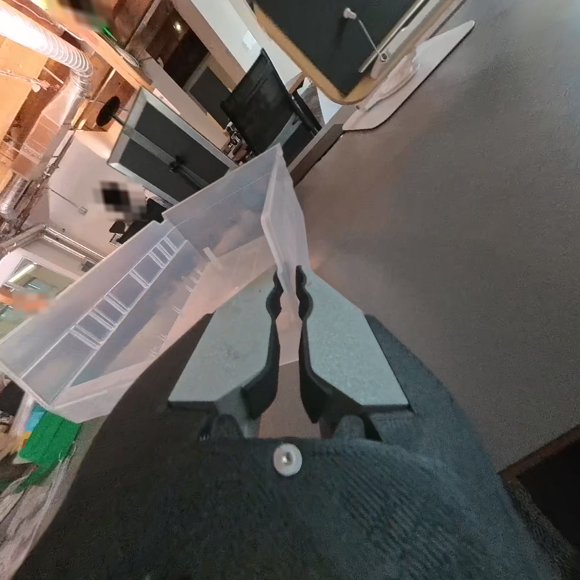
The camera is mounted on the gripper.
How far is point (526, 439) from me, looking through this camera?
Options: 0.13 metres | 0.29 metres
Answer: 0.13 metres
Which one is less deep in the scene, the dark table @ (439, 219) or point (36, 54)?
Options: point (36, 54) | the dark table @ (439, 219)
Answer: the dark table @ (439, 219)
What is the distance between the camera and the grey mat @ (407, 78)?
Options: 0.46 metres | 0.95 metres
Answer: 0.46 metres
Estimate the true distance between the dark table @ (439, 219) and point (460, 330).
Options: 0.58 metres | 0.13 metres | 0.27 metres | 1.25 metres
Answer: 0.13 metres
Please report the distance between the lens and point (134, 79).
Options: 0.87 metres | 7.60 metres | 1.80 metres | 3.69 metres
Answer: 3.69 metres
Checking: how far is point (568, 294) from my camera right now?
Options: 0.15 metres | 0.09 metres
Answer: 0.15 metres
